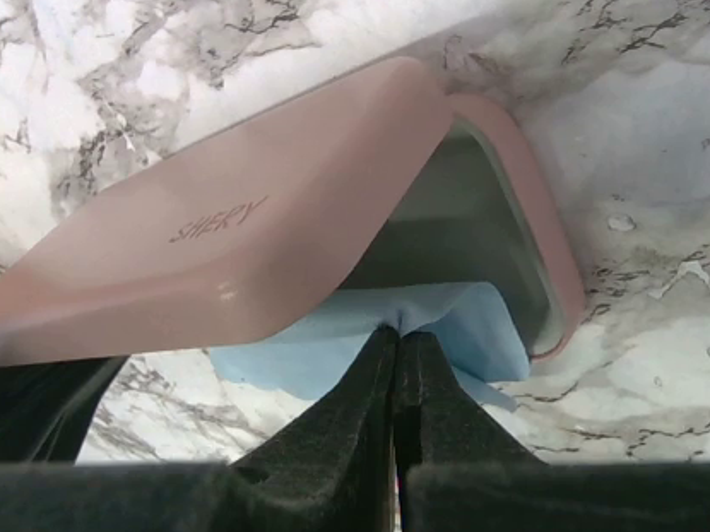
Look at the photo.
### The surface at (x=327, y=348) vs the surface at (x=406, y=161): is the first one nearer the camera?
No

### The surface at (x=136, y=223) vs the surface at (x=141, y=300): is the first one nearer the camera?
No

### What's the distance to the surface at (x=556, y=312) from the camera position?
0.159 metres

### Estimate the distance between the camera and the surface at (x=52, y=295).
0.168 metres

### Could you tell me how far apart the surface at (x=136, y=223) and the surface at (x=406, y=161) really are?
0.079 metres

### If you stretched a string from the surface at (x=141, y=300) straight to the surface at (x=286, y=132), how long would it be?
0.048 metres

